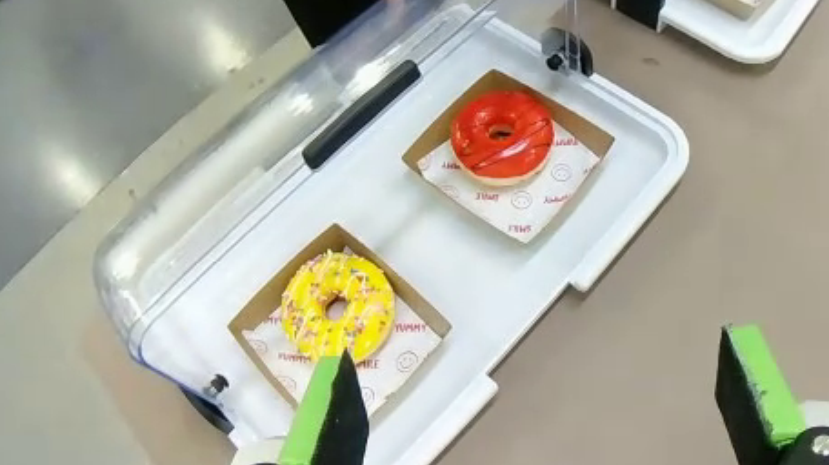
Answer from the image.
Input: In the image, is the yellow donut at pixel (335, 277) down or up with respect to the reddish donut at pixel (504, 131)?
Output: down
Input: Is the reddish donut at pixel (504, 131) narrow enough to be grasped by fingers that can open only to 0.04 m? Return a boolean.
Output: false
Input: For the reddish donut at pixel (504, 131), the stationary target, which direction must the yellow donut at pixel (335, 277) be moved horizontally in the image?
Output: right
